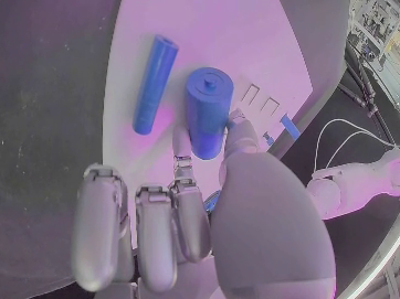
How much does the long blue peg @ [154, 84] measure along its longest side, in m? about 0.048 m
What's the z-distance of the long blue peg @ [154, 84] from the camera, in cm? about 7.2 cm
